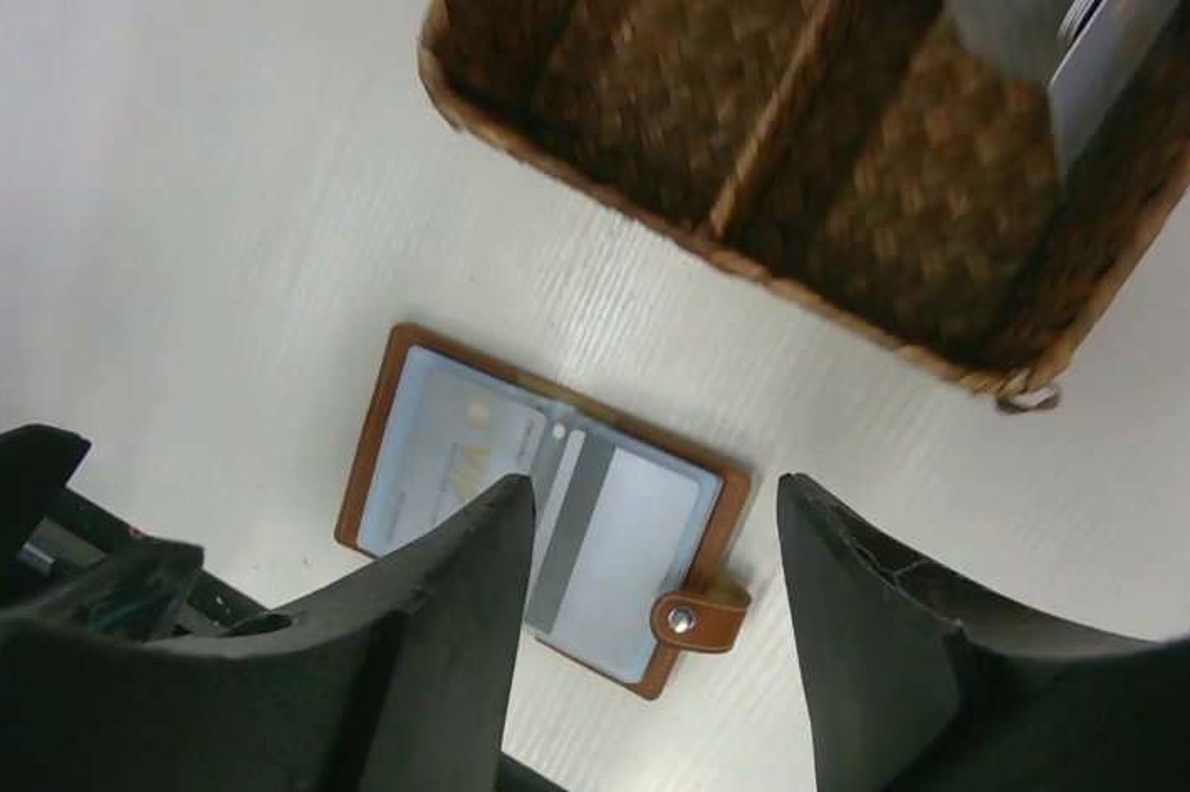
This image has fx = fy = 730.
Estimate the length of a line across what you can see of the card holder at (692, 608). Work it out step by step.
Physical size ≈ 17.4 cm
Opposite edges: (361, 437), (747, 604)
Size in the image = sqrt((747 - 361)^2 + (604 - 437)^2) = 421 px
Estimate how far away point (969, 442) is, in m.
0.261
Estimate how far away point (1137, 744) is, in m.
0.042
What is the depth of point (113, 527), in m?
0.347
